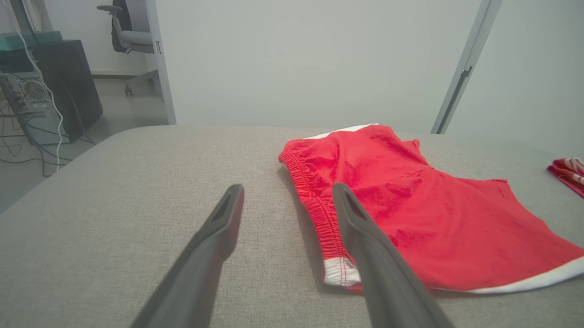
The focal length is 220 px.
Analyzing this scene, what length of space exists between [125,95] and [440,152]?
265.3 cm

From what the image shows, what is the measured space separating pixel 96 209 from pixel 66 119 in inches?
46.53

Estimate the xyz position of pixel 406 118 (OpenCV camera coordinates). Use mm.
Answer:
(426, -211, 834)

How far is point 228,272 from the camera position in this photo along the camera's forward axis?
0.20m

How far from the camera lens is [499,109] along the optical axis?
831 millimetres

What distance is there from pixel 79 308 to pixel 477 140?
28.92 inches

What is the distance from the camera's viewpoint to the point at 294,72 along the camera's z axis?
2.372 ft

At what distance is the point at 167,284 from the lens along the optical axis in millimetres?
60

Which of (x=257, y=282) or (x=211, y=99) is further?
(x=211, y=99)

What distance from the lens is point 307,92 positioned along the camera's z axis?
0.76 metres

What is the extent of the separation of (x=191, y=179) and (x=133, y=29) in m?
2.41

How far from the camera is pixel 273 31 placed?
65.3 centimetres

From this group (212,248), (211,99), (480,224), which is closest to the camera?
(212,248)

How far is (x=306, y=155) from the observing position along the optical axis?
30.4 centimetres

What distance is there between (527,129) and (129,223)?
134.0 cm

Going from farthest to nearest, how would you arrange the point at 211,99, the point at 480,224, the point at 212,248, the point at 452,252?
the point at 211,99, the point at 480,224, the point at 452,252, the point at 212,248

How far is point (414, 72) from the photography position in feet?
2.44

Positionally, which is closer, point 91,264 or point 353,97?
point 91,264

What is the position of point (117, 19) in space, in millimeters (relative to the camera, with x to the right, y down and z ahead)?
(-1501, -1331, 1805)

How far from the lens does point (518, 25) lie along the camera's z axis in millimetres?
675

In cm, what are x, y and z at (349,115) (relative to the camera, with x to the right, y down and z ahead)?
(20.4, -21.6, 81.4)

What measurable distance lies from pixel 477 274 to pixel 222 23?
0.78 m

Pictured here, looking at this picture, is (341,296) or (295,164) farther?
(295,164)
